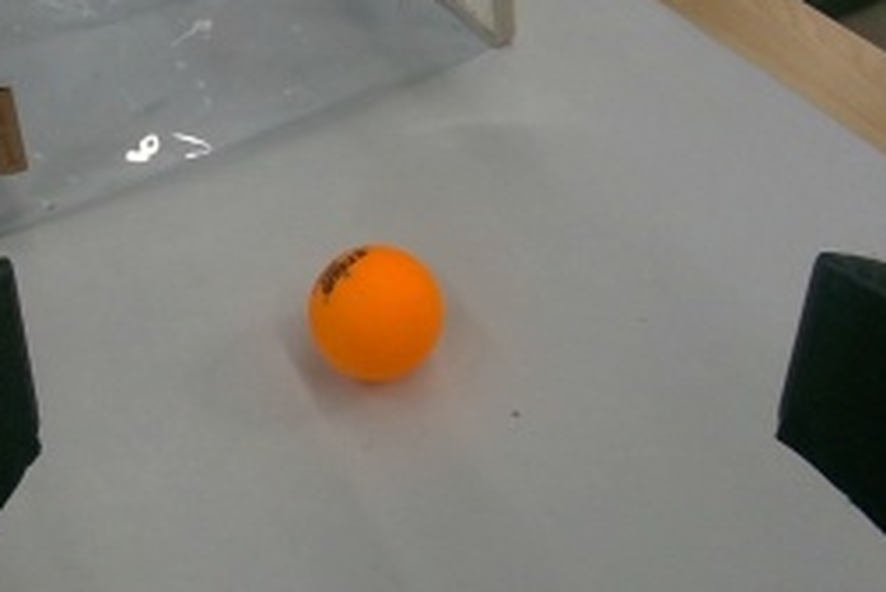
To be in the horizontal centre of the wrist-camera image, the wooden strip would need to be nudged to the left.
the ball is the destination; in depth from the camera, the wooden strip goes closer
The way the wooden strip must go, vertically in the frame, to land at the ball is down.
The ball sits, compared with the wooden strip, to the left in the photo.
